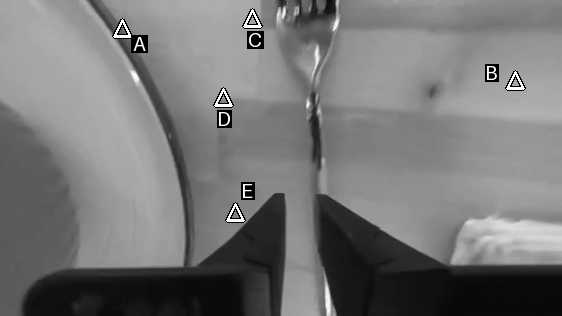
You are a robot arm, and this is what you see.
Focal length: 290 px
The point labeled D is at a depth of 135 millimeters.
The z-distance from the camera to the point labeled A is 129 millimeters.
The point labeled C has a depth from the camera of 123 millimeters.
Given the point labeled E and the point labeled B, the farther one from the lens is the point labeled E.
